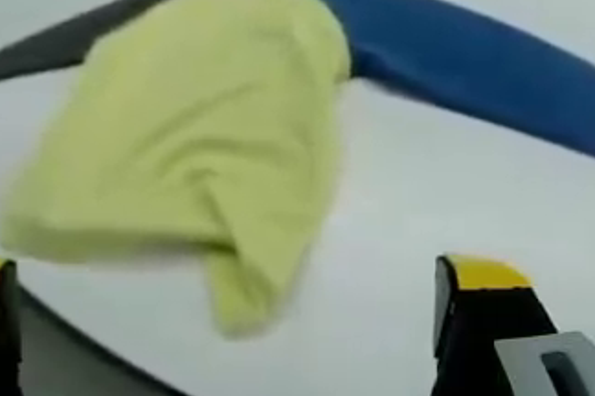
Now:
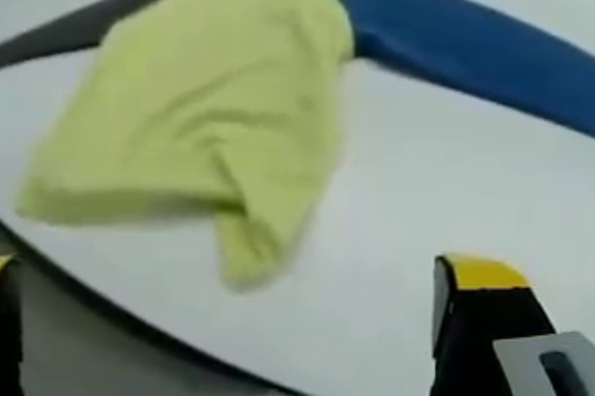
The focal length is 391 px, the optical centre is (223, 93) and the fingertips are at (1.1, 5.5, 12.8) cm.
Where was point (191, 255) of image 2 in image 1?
[181, 298]
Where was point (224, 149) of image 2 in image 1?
[214, 183]
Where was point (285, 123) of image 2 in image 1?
[278, 154]
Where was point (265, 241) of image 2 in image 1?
[258, 286]
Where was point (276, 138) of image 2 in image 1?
[268, 171]
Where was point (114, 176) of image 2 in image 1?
[100, 210]
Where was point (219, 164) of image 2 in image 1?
[209, 199]
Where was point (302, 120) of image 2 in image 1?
[295, 150]
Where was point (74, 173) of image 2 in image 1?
[58, 205]
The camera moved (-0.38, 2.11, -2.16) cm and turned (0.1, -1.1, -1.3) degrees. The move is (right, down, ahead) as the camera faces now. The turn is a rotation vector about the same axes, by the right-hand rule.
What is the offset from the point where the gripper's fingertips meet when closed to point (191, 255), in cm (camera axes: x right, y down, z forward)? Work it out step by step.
Same point in image 1: (181, 298)
Lens distortion: too large to triangulate
Depth ≈ 24.7 cm
Right of the camera ≈ -2.1 cm
Down from the camera ≈ 11.0 cm
Offset = (right, down, depth) − fingertips = (-2.1, 11.0, 24.7) − (1.1, 5.5, 12.8) = (-3.2, 5.5, 11.9) cm
Would the fingertips close on that exact spot? no
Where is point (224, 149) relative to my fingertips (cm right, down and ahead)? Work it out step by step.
Same point in image 1: (214, 183)
Lens distortion: small
With the camera's turn undone = (214, 183) rotated by (-0.1, 1.1, 1.3) degrees = (219, 184)
Parallax in y = 184 − 149 = 35 px
Pixels from centre = 184 − 93 = 91 px
Depth = (focal length × move down − pixels from centre × move ahead) / parallax = (391 × 2.11 − 91 × (-2.16)) / 35 = (825.01 − (-196.56)) / 35 = 1021.57 / 35 = 29.2 cm
Right of the camera = (x − centre x) × depth / focal length = (224 − 223) × 29.2 / 391 = 0.1 cm
Down from the camera = (y − centre y) × depth / focal length = (149 − 93) × 29.2 / 391 = 4.2 cm
Offset = (right, down, depth) − fingertips = (0.1, 4.2, 29.2) − (1.1, 5.5, 12.8) = (-1.0, -1.3, 16.4) cm
Would the fingertips close on that exact spot? no
